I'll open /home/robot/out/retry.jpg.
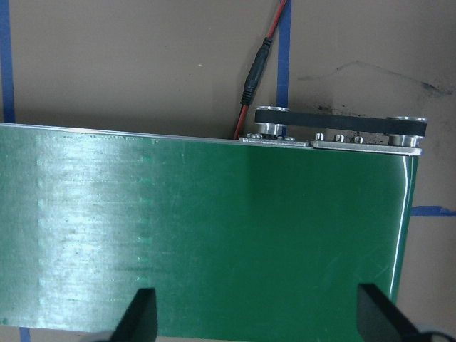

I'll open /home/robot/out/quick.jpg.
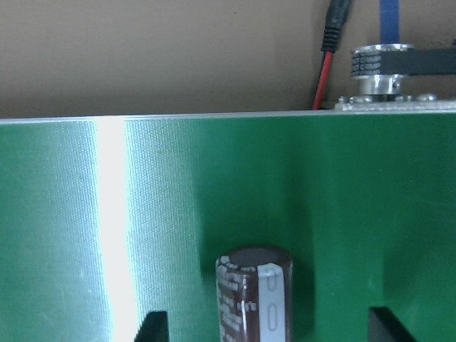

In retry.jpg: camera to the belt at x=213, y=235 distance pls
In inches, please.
9.5 inches

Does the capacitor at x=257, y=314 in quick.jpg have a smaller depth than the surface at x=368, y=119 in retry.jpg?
yes

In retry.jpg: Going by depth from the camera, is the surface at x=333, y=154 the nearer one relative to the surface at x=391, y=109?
yes

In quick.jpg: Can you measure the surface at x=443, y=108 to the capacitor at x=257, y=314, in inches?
4.2 inches

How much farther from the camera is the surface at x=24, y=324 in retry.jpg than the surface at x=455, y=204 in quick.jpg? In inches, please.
3.6 inches

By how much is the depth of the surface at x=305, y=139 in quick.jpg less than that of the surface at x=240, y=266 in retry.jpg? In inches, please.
3.5 inches

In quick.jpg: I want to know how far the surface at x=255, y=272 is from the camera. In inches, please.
5.7 inches

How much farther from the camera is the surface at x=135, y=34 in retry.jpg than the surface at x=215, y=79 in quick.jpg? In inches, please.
2.5 inches

